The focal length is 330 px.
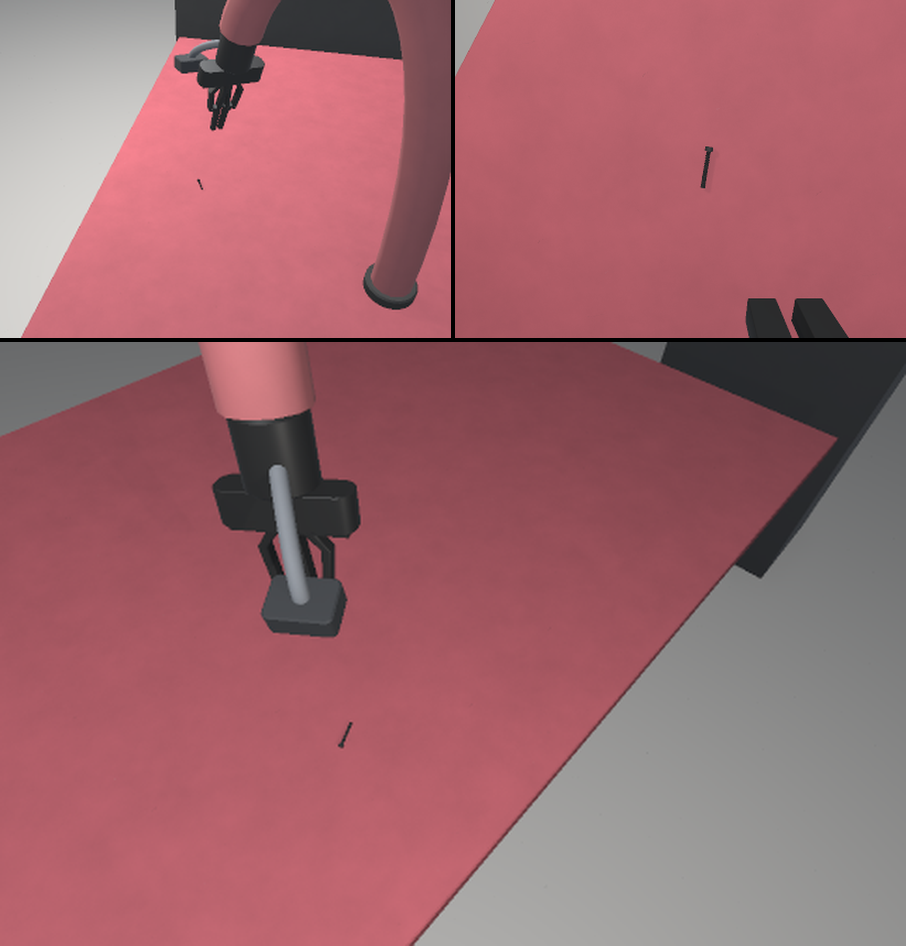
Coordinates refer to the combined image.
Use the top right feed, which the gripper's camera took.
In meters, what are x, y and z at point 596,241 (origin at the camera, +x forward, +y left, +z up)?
(0.273, 0.070, -0.061)

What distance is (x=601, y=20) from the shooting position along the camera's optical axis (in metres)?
0.250

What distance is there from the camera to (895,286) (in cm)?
26.4

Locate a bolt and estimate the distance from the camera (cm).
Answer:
[705, 165], 25.5 cm

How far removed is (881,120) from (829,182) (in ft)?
0.192

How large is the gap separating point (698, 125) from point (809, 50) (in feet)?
0.321

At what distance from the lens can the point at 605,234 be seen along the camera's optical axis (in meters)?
0.272

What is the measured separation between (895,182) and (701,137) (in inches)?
5.98

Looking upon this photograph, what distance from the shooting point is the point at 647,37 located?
250mm

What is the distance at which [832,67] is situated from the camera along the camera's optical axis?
245mm

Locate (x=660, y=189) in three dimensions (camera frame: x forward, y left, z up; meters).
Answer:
(0.264, 0.016, -0.017)

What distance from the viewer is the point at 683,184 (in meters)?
0.263

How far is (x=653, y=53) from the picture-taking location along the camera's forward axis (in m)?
0.251

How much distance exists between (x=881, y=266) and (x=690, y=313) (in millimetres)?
158

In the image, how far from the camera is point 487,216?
0.275 metres
